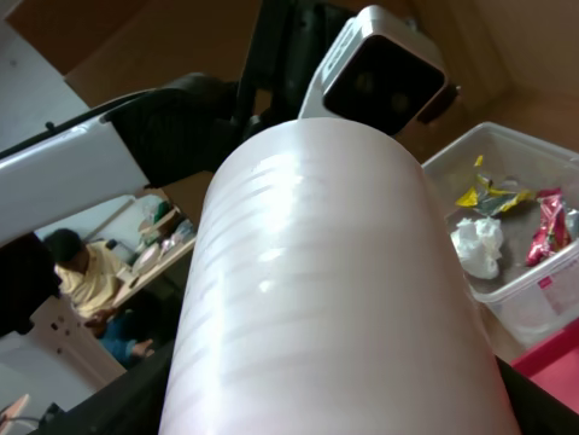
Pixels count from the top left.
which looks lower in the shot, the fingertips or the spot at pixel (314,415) The spot at pixel (314,415).
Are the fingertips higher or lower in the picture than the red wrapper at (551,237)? Lower.
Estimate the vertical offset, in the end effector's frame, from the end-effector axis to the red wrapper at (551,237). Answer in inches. 5.4in down.
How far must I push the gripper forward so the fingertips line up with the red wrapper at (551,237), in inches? Approximately 12.9in.
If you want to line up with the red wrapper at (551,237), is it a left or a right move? Right.
